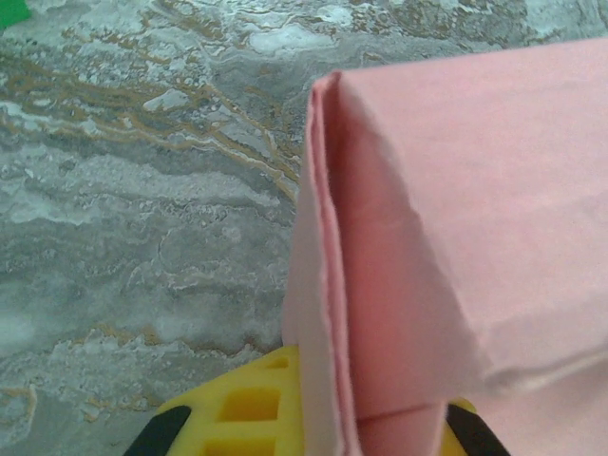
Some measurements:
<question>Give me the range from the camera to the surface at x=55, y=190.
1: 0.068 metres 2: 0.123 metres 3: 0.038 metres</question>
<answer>2</answer>
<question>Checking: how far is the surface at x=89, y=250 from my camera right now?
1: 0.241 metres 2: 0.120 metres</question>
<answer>2</answer>
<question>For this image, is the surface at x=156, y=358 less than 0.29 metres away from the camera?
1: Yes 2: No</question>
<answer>1</answer>
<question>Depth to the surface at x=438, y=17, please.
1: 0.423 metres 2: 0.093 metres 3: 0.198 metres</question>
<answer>3</answer>
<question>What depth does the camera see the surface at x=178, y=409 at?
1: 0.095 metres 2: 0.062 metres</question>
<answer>2</answer>
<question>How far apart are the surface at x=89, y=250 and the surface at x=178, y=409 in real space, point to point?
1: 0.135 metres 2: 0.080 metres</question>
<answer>2</answer>
